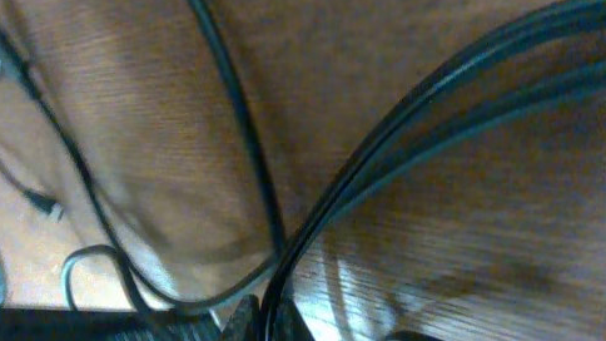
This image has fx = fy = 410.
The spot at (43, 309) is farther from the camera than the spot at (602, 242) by 3.1 inches.
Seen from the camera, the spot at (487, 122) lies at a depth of 2.5 inches.
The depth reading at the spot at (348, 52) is 2.9 inches.
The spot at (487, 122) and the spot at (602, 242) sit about 0.9 inches from each other.
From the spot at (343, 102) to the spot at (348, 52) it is 0.4 inches.
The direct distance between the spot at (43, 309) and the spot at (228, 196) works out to 3.6 inches.
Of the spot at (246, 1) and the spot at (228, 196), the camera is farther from the spot at (228, 196).
